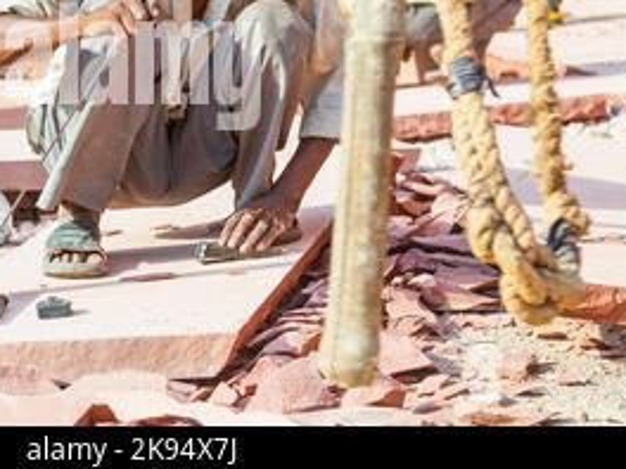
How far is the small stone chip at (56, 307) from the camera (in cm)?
658.8
